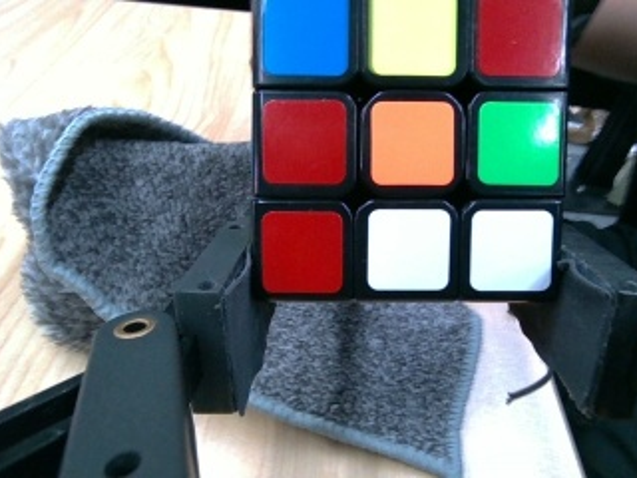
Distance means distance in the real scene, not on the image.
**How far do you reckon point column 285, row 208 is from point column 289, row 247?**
Close to 0.007 m.

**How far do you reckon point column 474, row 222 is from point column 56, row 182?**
Close to 0.123 m.

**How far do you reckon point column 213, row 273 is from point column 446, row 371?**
Close to 0.115 m.

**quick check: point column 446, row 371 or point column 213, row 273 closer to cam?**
It's point column 213, row 273.

